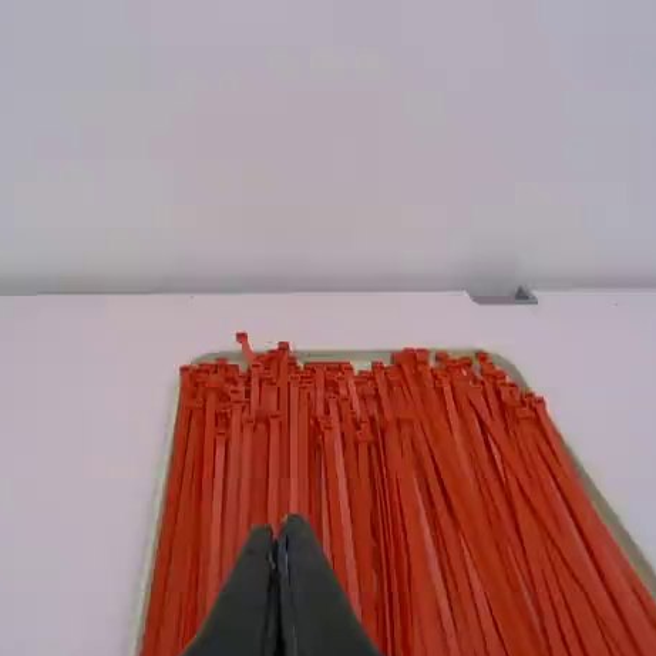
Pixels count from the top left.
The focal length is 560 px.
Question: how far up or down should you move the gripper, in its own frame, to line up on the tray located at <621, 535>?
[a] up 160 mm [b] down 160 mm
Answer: b

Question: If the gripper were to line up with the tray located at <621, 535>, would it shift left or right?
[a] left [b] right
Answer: b

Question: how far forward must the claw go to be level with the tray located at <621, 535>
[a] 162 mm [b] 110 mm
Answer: a

